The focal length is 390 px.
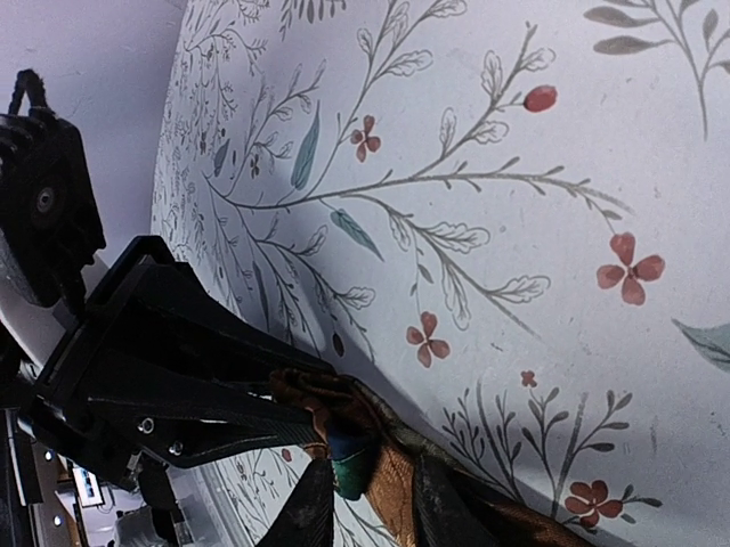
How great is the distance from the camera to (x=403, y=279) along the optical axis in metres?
0.11

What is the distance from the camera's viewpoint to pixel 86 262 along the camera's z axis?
10.1 centimetres

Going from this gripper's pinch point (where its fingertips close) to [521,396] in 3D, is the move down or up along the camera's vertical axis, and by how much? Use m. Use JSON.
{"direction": "up", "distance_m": 0.025}

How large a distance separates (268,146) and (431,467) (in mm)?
147

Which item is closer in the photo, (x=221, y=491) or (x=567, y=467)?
(x=567, y=467)

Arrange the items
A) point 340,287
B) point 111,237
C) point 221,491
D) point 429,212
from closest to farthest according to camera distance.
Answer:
point 429,212 → point 340,287 → point 221,491 → point 111,237

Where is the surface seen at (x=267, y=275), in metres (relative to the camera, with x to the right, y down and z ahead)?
(-0.046, 0.002, 0.175)

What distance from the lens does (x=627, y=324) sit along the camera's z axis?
60 millimetres

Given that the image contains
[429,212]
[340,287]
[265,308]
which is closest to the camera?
[429,212]

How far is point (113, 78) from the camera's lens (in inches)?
15.85

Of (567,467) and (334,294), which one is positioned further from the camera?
(334,294)

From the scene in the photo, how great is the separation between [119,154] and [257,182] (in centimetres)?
43.5

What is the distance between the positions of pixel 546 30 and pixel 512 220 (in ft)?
0.14

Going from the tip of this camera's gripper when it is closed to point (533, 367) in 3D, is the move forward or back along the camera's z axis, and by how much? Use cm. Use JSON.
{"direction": "back", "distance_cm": 1.8}

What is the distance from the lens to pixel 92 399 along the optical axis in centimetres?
9.9

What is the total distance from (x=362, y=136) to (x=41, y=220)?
0.321 ft

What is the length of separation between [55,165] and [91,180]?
512 millimetres

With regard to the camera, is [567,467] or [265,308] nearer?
[567,467]

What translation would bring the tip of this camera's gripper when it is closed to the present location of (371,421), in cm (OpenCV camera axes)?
(0.0, -0.7, 1.8)

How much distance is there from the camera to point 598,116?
0.06m

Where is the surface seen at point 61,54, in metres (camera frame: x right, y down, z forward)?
(-0.396, -0.281, 0.340)

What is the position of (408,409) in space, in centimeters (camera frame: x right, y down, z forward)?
(1.2, 4.0, 10.7)

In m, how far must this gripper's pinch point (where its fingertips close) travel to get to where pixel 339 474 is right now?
0.02

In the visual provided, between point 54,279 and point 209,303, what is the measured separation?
0.185 feet

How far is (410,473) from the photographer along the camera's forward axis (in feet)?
0.32

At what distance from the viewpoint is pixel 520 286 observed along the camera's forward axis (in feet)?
0.26

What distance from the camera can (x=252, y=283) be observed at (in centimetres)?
18.9
